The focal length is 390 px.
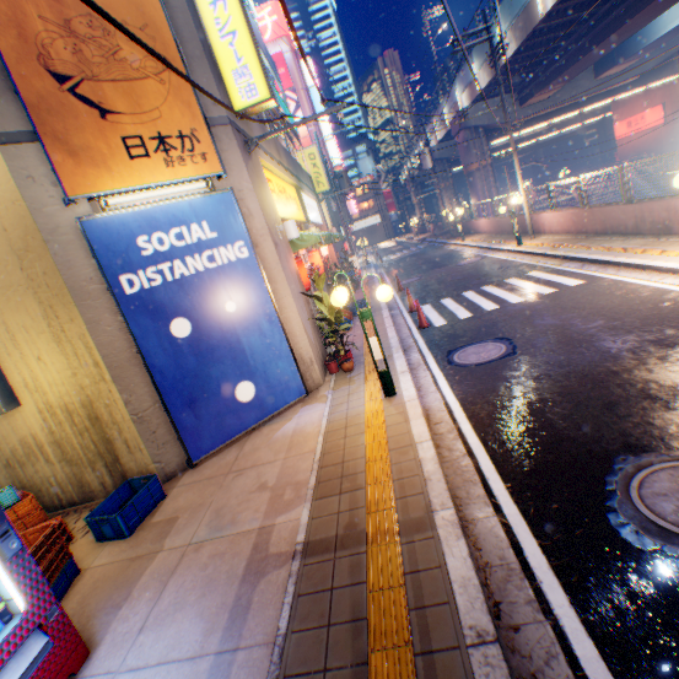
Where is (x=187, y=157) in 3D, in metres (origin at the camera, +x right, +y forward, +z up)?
(-2.69, 6.88, 3.21)

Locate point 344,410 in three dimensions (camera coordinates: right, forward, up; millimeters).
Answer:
(83, 7205, -1303)

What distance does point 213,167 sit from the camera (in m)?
7.17

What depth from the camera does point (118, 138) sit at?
6194 mm

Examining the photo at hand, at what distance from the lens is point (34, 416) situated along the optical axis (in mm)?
6527

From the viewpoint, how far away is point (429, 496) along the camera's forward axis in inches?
170

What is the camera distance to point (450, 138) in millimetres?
42818

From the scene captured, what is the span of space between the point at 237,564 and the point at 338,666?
5.74 feet

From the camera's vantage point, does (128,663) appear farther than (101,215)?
No

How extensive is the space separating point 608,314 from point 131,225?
29.8 ft

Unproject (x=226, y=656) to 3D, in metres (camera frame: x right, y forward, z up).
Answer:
(-0.95, 3.27, -2.65)

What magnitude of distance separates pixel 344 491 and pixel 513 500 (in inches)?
75.8

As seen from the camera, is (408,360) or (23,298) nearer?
(23,298)

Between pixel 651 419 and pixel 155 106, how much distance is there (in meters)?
8.56

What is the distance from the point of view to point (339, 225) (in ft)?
114

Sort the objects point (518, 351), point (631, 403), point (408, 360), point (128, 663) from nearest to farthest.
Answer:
point (128, 663), point (631, 403), point (518, 351), point (408, 360)

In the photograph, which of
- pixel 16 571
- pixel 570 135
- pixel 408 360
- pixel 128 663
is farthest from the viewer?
pixel 570 135

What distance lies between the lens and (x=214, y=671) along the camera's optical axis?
3.18m

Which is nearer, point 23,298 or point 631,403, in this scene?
point 631,403

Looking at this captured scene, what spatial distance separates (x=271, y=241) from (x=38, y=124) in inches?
159

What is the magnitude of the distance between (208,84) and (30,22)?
2695mm

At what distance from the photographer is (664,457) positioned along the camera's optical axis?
13.5 feet

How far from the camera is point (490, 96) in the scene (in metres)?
29.5
